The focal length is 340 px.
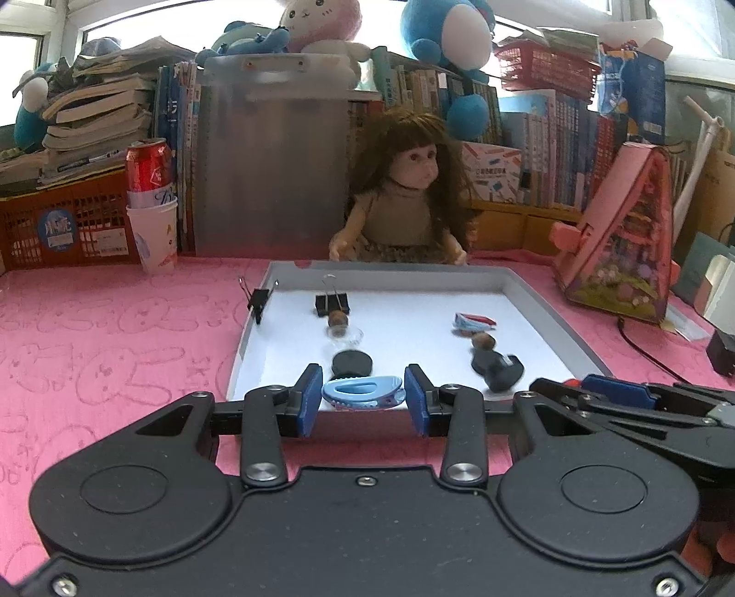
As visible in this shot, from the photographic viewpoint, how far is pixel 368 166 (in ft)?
1.361

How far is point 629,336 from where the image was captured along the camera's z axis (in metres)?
0.352

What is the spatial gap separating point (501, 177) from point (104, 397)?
0.611 meters

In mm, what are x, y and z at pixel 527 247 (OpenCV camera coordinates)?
(292, -76, 571)

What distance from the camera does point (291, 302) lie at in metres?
0.368

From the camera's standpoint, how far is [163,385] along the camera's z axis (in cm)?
23.7

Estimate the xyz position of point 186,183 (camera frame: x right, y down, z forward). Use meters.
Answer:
(-0.268, -0.157, 0.445)

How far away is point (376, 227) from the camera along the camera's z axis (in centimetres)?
45.7

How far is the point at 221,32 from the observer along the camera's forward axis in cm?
49.4

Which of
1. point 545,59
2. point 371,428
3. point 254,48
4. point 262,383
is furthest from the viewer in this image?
point 545,59

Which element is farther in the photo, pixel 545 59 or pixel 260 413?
pixel 545 59

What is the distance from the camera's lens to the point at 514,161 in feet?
1.704

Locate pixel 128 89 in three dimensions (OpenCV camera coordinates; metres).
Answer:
(-0.338, -0.284, 0.337)

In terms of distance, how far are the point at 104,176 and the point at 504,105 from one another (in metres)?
0.719

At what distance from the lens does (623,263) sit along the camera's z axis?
0.382 m

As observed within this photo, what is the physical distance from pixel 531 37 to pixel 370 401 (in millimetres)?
691

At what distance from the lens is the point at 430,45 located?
0.448 meters

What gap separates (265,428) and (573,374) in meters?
0.311

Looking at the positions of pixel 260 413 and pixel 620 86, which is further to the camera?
pixel 620 86

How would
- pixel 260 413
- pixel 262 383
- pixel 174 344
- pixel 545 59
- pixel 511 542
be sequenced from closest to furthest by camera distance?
1. pixel 511 542
2. pixel 260 413
3. pixel 262 383
4. pixel 174 344
5. pixel 545 59

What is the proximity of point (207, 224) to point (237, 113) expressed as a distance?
6.80 inches

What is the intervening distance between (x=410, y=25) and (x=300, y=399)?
1.969 ft
